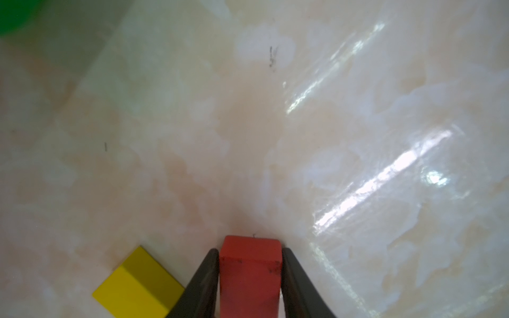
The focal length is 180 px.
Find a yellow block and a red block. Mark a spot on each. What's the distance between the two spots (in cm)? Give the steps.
Yellow block: pixel (140, 292), depth ~ 9.3 cm
Red block: pixel (250, 257), depth ~ 8.3 cm
Offset in the image plane ~ 6.1 cm
Depth offset = 9.3 - 8.3 = 1.0 cm
Distance = sqrt(offset in the image plane**2 + depth offset**2) = sqrt(6.1**2 + 1.0**2) = 6.2 cm
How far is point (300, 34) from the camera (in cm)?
7.3
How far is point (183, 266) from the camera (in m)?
0.106
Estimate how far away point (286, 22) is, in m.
0.073
